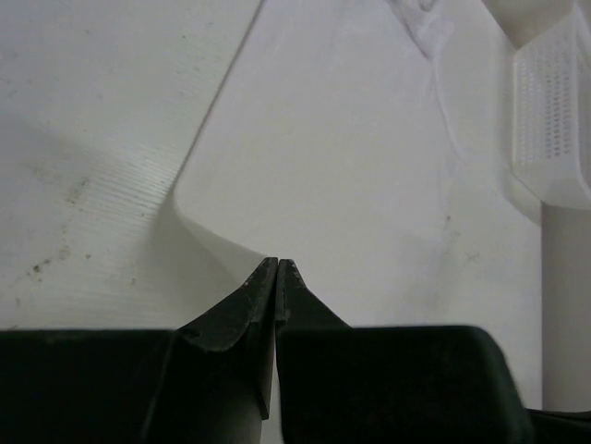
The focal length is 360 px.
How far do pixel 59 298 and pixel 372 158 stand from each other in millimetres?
320

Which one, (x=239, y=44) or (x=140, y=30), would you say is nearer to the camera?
(x=140, y=30)

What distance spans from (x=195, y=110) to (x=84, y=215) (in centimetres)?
11.1

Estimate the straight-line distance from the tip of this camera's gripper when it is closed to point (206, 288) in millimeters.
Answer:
133

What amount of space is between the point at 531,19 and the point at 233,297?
33.57 inches

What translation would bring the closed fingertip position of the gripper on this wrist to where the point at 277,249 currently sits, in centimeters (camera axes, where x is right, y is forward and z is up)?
(-0.5, 15.9, -0.2)

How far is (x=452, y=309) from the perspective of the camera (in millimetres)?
485

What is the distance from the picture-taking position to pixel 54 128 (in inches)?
8.41

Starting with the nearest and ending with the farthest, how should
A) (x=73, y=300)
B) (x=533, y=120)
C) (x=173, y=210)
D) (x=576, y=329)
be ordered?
(x=73, y=300)
(x=173, y=210)
(x=533, y=120)
(x=576, y=329)

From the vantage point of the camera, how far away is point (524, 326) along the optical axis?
2.097ft

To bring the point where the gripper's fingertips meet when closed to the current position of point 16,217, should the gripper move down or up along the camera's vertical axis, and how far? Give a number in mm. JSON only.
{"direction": "up", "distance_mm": 22}

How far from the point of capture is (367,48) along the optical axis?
0.410 m

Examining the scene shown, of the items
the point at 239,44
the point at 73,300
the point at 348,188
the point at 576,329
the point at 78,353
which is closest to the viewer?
the point at 78,353

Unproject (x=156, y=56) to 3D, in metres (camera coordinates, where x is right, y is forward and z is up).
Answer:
(-0.094, 0.255, 0.121)

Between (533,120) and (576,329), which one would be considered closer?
(533,120)

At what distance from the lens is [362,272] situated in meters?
0.375

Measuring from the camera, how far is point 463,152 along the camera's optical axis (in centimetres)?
53.8

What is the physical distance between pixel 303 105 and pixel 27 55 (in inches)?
8.39

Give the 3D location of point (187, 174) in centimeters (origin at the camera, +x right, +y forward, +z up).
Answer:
(-7.4, 26.4, 3.9)

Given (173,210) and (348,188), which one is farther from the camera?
(348,188)

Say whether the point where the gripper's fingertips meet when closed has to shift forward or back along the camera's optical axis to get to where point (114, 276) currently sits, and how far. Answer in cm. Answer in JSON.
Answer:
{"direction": "forward", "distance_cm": 7.9}

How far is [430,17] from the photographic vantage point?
50.6cm

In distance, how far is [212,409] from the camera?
0.160 feet

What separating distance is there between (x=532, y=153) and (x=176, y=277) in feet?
2.116

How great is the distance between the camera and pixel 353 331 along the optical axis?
0.033 metres

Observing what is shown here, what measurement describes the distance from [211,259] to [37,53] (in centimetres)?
16.7

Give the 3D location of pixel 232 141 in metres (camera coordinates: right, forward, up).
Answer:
(-0.045, 0.289, 0.069)
